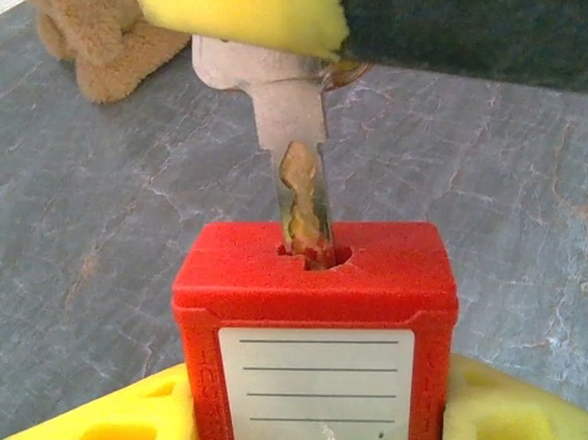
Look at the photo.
Seen from the camera, the key at x=301, y=175 lies at a depth of 72mm.
By my estimate, the spot at x=493, y=386 is 76mm from the camera.
In terms of distance to the camera, between the spot at x=119, y=270 and the red lock at x=315, y=367 the larger belongs to the spot at x=119, y=270.
